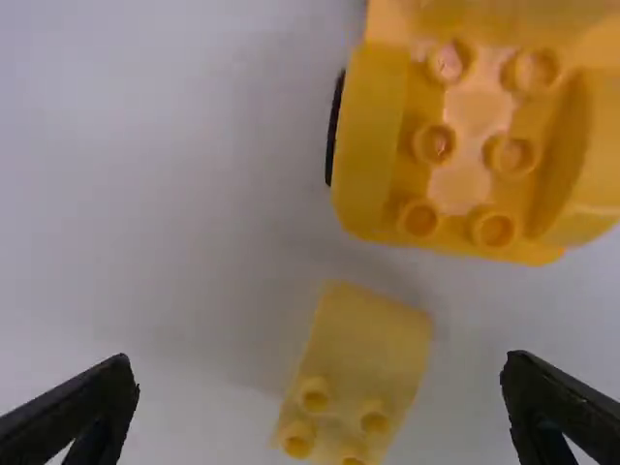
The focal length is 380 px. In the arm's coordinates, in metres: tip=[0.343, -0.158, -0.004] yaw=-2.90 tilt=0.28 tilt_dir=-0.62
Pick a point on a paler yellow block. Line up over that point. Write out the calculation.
Paler yellow block: pixel (354, 387)
Spot straight below the gripper: (324, 359)
Gap right in the image ≈ 0.009 m
Gap up in the image ≈ -0.007 m
Image right, in the arm's axes = (cos(yaw), sin(yaw)) = (cos(-2.90), sin(-2.90)) = (-0.971, -0.239)
Image up, in the arm's axes = (-sin(yaw), cos(yaw)) = (0.239, -0.971)
Move = gap right · image right + gap up · image up = 0.009 · (-0.971, -0.239) + (-0.007) · (0.239, -0.971) = (-0.010, 0.005) m
Goal = tip + move = (0.343, -0.158) + (-0.010, 0.005) = (0.333, -0.153) m
Distance to move = √((-0.010)² + 0.005²) = 0.011 m
Lined up to begin with (within 0.02 m)? 0.011 < 0.02, so yes
